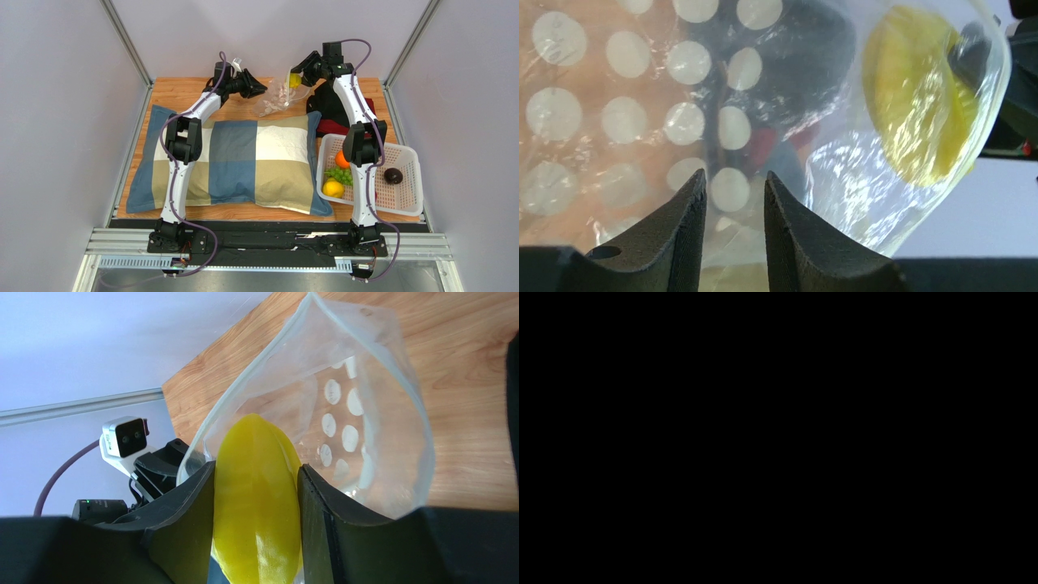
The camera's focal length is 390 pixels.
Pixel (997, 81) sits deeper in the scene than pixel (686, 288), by 11 centimeters.
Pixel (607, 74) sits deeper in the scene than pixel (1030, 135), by 4 centimeters.
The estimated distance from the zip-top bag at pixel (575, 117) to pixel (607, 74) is 4 centimeters.
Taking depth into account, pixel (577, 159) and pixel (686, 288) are 18 centimeters apart.
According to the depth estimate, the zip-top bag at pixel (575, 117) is 23 centimeters from the camera.
